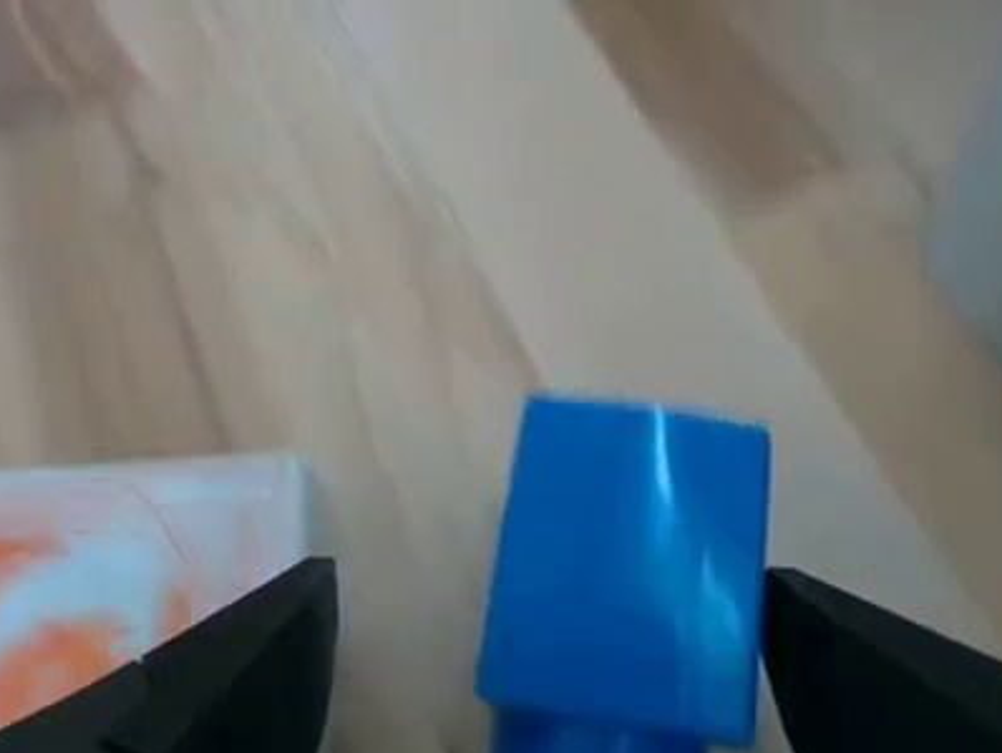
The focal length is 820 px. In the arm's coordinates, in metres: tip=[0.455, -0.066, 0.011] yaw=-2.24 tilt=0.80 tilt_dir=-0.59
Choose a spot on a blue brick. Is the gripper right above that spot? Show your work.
Blue brick: pixel (630, 605)
Spot straight below the gripper: (553, 595)
Offset right in the image ≈ 0.009 m
Offset up in the image ≈ -0.005 m
Image right, in the arm's axes = (cos(yaw), sin(yaw)) = (cos(-2.24), sin(-2.24)) = (-0.620, -0.784)
Image up, in the arm's axes = (-sin(yaw), cos(yaw)) = (0.784, -0.620)
Move = offset right × image right + offset up × image up = 0.009 × (-0.620, -0.784) + (-0.005) × (0.784, -0.620) = (-0.009, -0.004) m
New position = tip + move = (0.455, -0.066) + (-0.009, -0.004) = (0.446, -0.070) m
Distance to move = √((-0.009)² + (-0.004)²) = 0.010 m
Lined up (within 0.02 m)? 0.010 < 0.02, so yes
